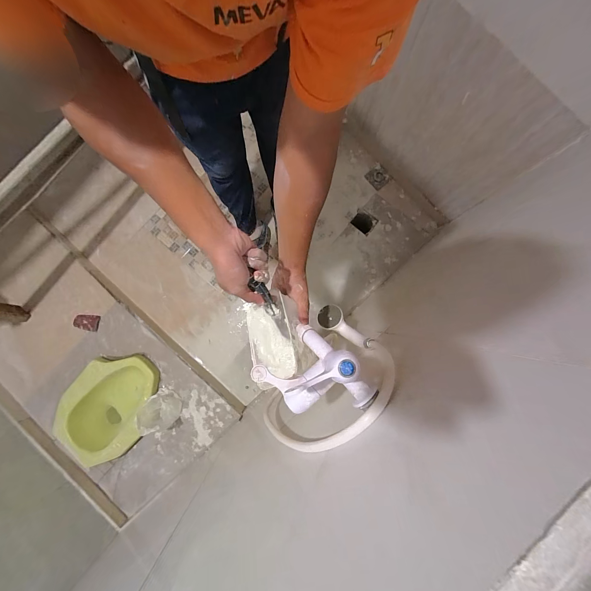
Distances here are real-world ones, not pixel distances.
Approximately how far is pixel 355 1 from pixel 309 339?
33.6cm

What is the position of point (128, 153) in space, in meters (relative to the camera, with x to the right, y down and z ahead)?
(-0.206, -0.175, 0.323)

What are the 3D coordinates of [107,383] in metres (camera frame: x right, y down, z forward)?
(-0.794, 0.370, 1.111)

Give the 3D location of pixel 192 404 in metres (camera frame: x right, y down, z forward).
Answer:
(-0.436, 0.458, 1.106)

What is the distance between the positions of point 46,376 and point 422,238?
1.777 meters

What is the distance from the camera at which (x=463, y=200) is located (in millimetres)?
1041

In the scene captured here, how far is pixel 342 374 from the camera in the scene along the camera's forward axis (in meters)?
0.275

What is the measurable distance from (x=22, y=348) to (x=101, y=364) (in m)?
0.366

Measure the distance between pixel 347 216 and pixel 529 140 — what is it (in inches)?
26.53

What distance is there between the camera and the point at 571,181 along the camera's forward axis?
2.049ft

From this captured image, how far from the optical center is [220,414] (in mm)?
1099

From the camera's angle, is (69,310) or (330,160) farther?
(69,310)

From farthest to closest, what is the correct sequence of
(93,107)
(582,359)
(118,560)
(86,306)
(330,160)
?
(86,306), (118,560), (330,160), (93,107), (582,359)

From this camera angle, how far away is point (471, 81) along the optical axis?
2.476 ft

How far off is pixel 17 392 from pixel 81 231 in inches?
29.55

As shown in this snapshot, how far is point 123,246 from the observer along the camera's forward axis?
4.170ft

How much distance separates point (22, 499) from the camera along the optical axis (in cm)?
90.5

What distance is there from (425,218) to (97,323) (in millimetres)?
1543

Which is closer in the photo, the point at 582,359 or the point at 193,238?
the point at 582,359

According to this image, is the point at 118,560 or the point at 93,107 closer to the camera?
the point at 93,107

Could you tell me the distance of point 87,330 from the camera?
3.730 ft

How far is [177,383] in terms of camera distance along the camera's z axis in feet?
3.674

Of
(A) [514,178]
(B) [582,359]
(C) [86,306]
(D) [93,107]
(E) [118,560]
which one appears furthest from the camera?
(C) [86,306]
